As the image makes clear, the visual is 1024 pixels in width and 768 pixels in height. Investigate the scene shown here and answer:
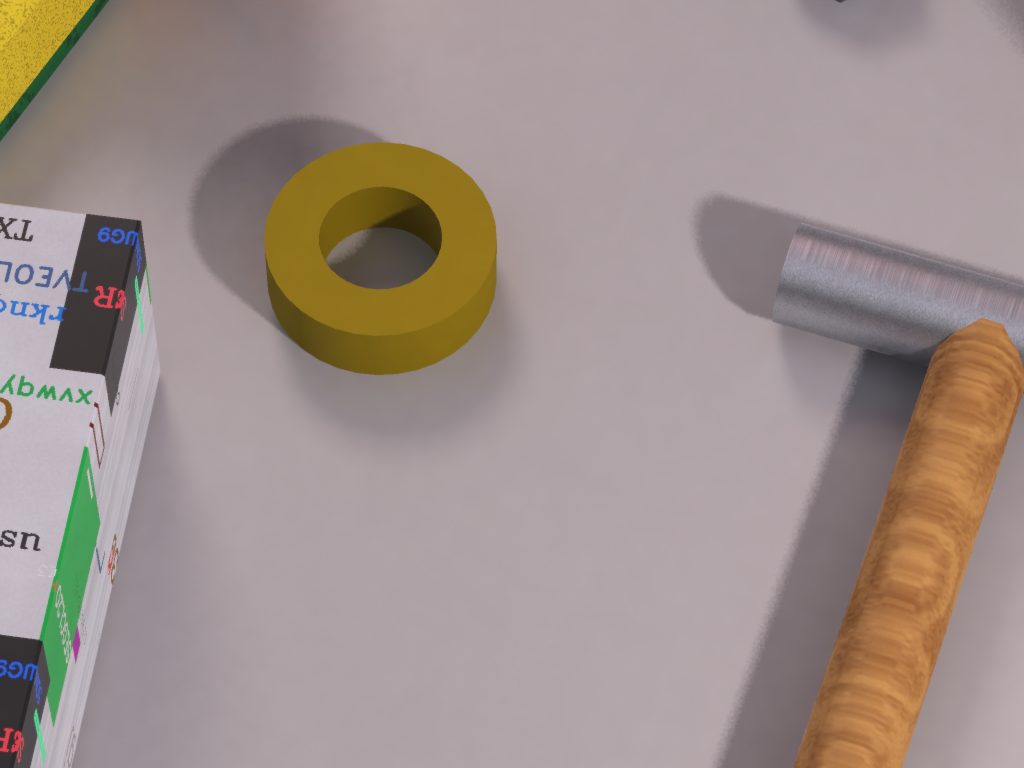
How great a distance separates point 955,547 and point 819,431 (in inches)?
2.34

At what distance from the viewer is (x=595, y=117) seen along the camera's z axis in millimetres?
1096

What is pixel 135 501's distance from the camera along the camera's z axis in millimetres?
1032

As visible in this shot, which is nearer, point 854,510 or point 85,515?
point 85,515

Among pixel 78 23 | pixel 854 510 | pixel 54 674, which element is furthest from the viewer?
pixel 78 23

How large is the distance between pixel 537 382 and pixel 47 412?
0.147 meters

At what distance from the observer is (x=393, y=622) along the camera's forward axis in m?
1.014

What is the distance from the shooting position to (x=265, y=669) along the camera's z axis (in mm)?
1007

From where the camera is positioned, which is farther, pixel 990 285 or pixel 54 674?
pixel 990 285

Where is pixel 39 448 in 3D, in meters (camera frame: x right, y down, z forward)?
(-0.111, 0.015, 0.957)

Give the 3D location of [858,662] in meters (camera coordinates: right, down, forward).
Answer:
(0.084, 0.067, 0.981)

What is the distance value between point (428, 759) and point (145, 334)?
12.9 cm

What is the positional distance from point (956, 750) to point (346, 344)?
187mm

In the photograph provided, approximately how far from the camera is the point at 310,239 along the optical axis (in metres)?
1.051

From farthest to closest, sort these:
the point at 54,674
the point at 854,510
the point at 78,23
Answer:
the point at 78,23 → the point at 854,510 → the point at 54,674

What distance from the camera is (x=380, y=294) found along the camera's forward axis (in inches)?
41.05

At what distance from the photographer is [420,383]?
41.37 inches

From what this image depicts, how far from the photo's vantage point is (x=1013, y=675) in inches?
39.65

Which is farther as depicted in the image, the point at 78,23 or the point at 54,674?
the point at 78,23

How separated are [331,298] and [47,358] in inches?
3.87

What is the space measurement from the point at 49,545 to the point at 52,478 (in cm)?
1.8

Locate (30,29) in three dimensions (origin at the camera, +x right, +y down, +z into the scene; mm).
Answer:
(-128, -94, 1075)

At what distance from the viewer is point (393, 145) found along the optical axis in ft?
3.501
